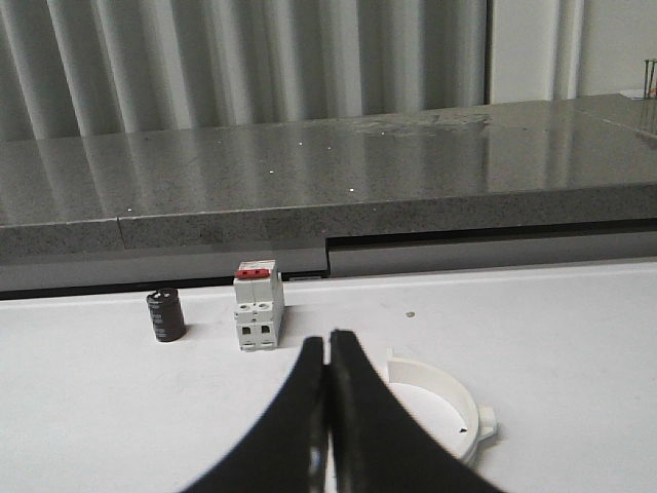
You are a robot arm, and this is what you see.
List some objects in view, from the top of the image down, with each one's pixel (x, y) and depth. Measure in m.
1. black cylinder: [164, 307], 0.495 m
2. white box with red top: [259, 311], 0.465 m
3. white plastic ring: [480, 421], 0.354 m

